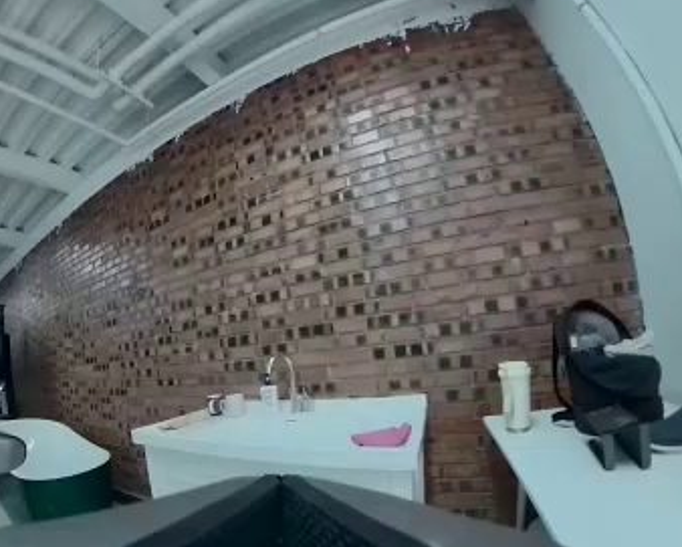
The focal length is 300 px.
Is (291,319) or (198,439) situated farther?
(291,319)

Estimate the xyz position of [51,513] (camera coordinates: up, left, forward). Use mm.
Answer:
(-1198, 1449, 818)

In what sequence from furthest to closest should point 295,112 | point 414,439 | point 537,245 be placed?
point 295,112 > point 537,245 > point 414,439

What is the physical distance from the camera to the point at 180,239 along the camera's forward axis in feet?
5.12

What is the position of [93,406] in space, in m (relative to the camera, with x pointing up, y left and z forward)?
(-0.926, 1.770, 1.613)

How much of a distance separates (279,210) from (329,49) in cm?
93.2

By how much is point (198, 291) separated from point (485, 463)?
151.1 cm

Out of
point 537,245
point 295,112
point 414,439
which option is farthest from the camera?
point 295,112

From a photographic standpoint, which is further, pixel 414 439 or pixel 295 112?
pixel 295 112

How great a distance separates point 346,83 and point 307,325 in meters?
1.18

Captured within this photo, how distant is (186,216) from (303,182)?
0.72m

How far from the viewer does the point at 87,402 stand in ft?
5.38

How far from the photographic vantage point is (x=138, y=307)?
1.59 meters

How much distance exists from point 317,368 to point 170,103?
2110 millimetres

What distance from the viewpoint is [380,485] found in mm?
634

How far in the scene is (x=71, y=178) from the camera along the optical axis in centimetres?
213.5

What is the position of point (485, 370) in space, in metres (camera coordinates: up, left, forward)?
(-0.335, -0.534, 1.050)

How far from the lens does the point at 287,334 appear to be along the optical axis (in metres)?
1.29

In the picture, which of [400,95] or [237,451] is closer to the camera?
[237,451]

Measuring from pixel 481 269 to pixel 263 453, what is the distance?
967mm

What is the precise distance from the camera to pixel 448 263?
1.16 m

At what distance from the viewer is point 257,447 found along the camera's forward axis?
71.4 cm

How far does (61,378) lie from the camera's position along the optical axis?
1796 mm
